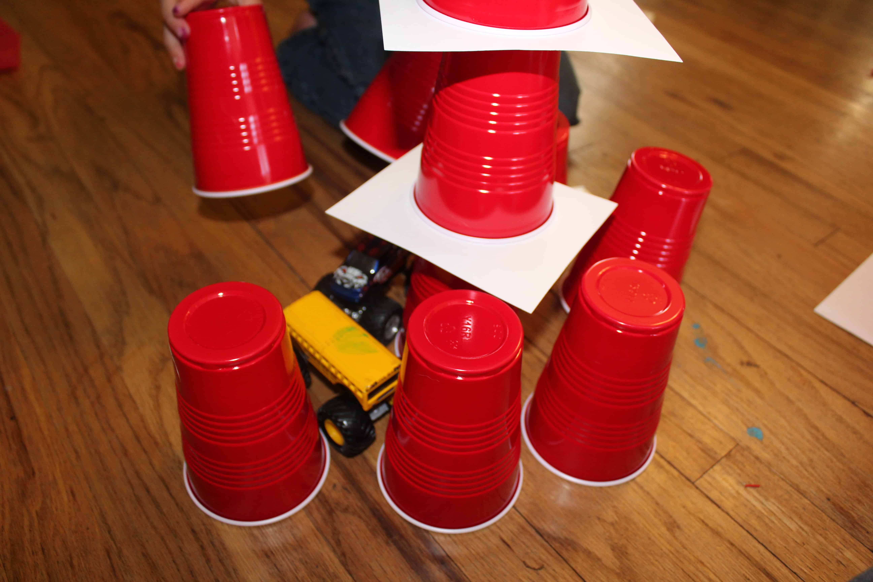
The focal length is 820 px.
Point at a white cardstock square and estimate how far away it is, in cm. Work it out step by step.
Location: (470, 255)
Endpoints: (326, 210), (575, 255)
Span in pixels = sqrt((575 - 326)**2 + (255 - 210)**2) = 253 px
Actual span ~ 16.5 cm
Distance from the camera = focal length * actual span / span in pixels = 820 * 16.5 / 253 = 53.5 cm
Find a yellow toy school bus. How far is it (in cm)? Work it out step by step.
Location: (345, 369)
Endpoints: (313, 292), (373, 441)
Span in pixels = sqrt((373 - 313)**2 + (441 - 292)**2) = 161 px
Actual span ~ 10.6 cm
Distance from the camera = focal length * actual span / span in pixels = 820 * 10.6 / 161 = 54.0 cm
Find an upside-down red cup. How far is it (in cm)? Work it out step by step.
Location: (460, 438)
Endpoints: (442, 530), (470, 291)
Span in pixels = sqrt((470 - 442)**2 + (530 - 291)**2) = 241 px
Actual span ~ 13.8 cm
Distance from the camera = focal length * actual span / span in pixels = 820 * 13.8 / 241 = 47.0 cm
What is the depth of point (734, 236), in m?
0.750
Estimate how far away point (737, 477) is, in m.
0.556
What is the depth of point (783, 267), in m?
0.722
